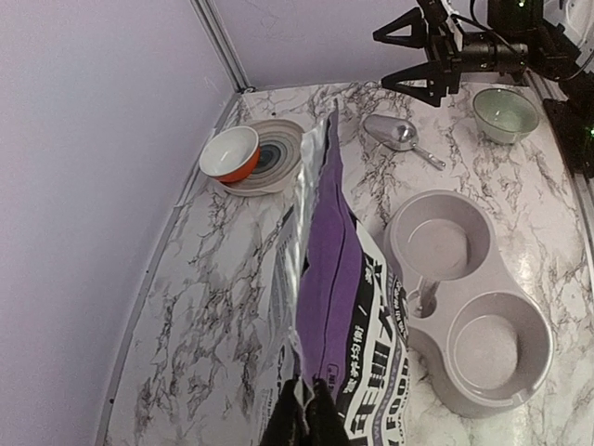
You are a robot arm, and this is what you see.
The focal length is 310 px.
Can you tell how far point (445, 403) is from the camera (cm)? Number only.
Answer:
30.2
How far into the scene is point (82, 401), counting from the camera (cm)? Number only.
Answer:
38.3
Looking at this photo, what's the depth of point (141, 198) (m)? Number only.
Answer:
0.528
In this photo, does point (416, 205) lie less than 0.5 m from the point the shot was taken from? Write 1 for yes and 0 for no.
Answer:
1
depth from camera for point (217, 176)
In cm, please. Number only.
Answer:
50.4
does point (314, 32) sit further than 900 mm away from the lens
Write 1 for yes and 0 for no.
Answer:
0
